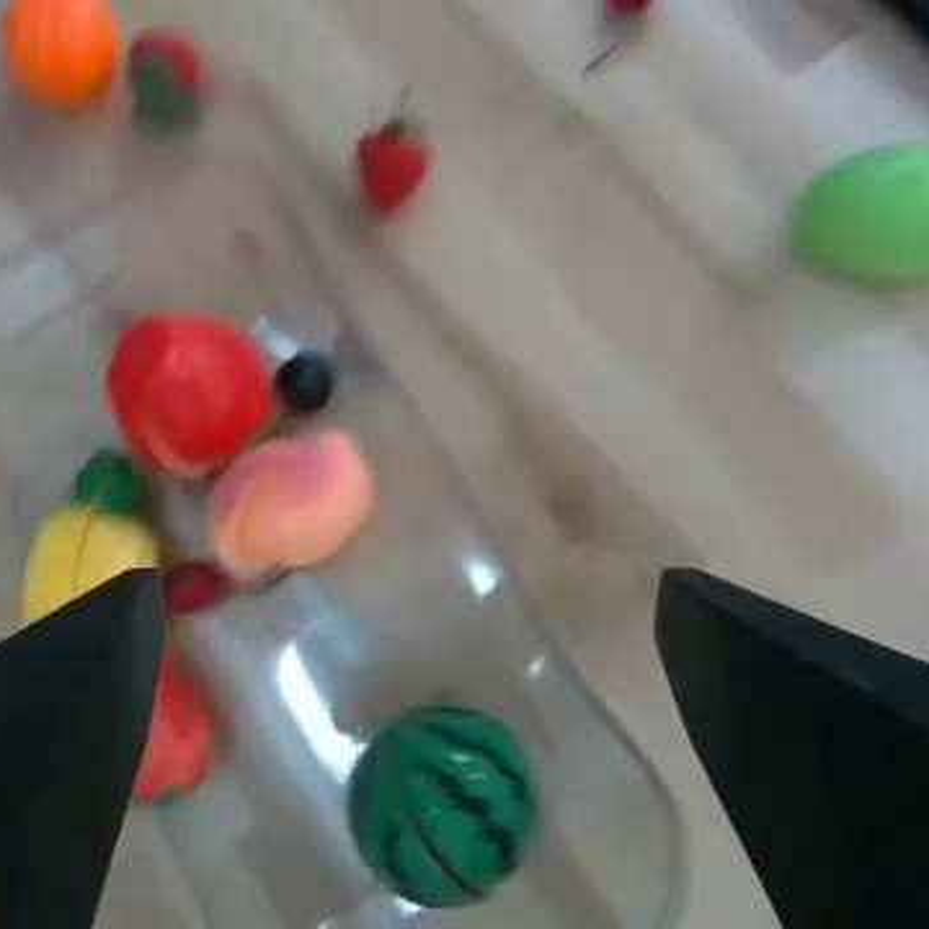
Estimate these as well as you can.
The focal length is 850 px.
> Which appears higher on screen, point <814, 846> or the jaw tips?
In the photo, the jaw tips appear higher than point <814, 846>.
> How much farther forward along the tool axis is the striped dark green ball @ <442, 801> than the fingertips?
The striped dark green ball @ <442, 801>: 105 millimetres.
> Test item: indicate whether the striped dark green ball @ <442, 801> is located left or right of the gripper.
Right, that's it.
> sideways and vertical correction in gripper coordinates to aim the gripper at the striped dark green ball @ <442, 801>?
It's 16 millimetres right and 128 millimetres down in the gripper's frame.
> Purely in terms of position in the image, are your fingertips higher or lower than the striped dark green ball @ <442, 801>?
The fingertips are higher in the image.
